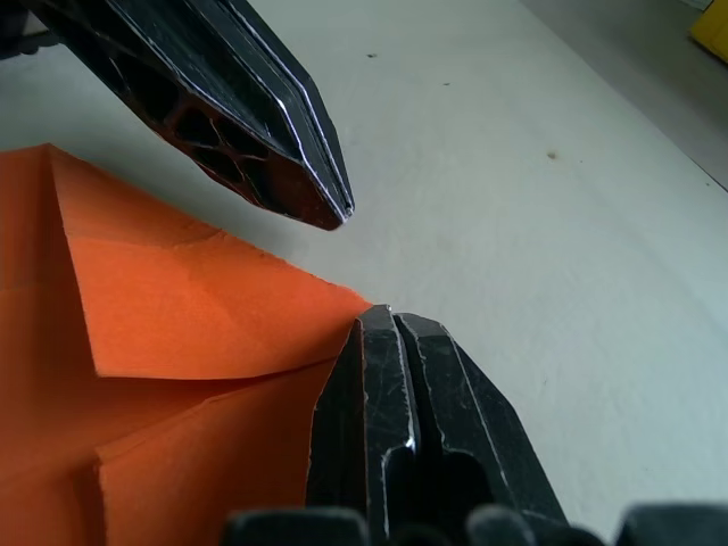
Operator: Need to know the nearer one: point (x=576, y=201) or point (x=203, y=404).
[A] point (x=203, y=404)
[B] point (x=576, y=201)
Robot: [A] point (x=203, y=404)
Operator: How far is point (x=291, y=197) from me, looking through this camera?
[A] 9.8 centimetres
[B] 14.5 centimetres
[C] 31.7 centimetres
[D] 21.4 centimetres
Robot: [A] 9.8 centimetres
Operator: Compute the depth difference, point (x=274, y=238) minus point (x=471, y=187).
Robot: -2.8 centimetres
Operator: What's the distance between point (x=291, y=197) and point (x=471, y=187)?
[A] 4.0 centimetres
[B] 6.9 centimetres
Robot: [B] 6.9 centimetres
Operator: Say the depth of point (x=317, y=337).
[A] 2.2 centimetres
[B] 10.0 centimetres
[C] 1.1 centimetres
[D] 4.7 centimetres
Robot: [B] 10.0 centimetres
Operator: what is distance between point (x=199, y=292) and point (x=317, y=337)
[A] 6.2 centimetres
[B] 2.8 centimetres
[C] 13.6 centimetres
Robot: [B] 2.8 centimetres
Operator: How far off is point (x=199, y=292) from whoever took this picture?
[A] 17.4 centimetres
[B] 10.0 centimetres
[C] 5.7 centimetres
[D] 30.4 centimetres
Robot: [B] 10.0 centimetres
